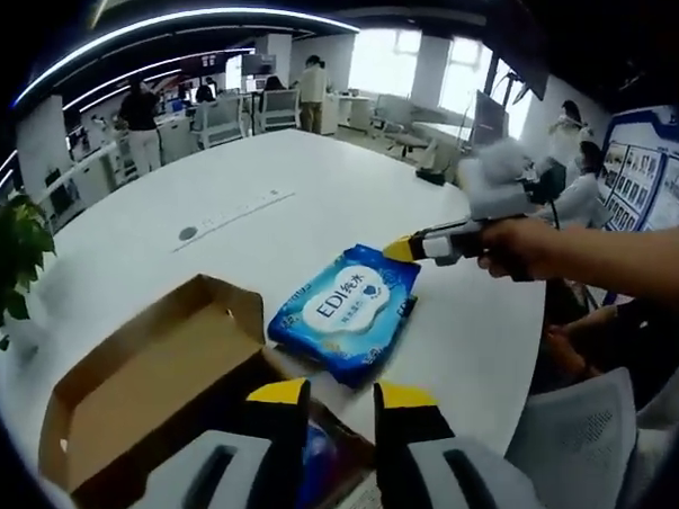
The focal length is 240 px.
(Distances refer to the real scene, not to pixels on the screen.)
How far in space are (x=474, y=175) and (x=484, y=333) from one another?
0.219m

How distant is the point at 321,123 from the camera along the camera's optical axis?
3.302 meters

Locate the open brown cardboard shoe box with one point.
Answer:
[158, 390]

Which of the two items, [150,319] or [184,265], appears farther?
[184,265]

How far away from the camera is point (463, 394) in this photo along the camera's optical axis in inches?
8.38

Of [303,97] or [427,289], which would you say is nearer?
[427,289]

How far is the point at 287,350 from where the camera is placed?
246 millimetres

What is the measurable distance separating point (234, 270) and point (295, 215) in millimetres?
170

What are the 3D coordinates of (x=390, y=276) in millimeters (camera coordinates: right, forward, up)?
(62, 287, -27)

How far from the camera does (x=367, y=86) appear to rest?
3.815 m

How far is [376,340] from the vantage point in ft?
0.725

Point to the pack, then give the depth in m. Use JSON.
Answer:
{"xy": [346, 313], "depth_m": 0.243}

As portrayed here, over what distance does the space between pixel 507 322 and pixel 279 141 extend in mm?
943

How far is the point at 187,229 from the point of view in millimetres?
398

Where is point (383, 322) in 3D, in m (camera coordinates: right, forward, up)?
(0.046, 0.237, -0.071)

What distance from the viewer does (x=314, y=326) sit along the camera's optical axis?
231 millimetres

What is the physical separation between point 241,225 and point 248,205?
75mm

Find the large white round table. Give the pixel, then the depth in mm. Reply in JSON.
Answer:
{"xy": [253, 193], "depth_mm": 511}

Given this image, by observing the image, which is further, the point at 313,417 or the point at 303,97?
the point at 303,97

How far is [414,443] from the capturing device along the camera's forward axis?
5.4cm
